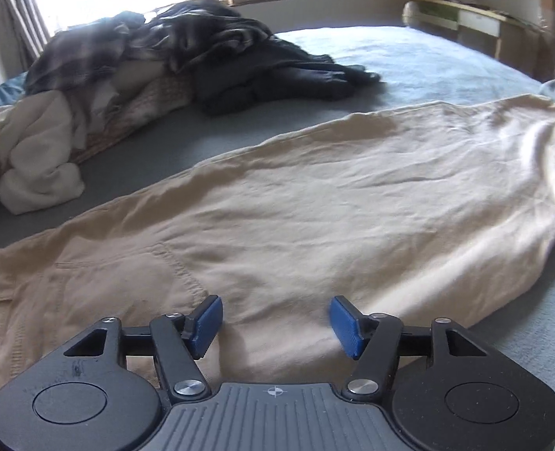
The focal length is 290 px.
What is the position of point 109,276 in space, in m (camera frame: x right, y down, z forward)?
(-0.123, 0.037, 0.188)

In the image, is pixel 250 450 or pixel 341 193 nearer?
pixel 250 450

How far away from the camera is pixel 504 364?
5.6 cm

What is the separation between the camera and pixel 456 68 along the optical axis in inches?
19.91

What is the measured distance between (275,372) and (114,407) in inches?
3.87

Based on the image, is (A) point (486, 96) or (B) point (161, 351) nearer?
(B) point (161, 351)

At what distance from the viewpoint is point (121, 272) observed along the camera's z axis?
18.9 cm

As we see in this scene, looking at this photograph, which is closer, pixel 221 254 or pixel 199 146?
pixel 221 254

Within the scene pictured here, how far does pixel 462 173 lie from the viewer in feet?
0.774

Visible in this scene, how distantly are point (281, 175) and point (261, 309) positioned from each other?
5.16 inches

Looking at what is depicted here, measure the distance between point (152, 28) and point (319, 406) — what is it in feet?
1.751

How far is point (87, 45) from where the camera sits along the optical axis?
1.001 feet

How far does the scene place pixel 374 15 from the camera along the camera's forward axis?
1.446 m

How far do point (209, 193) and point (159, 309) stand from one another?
11.6 centimetres

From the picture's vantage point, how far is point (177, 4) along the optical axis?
40.2cm

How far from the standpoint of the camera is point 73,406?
0.144ft

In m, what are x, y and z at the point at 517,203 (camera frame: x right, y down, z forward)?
(0.218, -0.022, 0.200)

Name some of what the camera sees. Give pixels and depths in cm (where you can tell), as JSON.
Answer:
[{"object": "wooden shelf", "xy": [482, 19]}, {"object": "bed", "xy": [412, 63], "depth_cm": 51.6}]
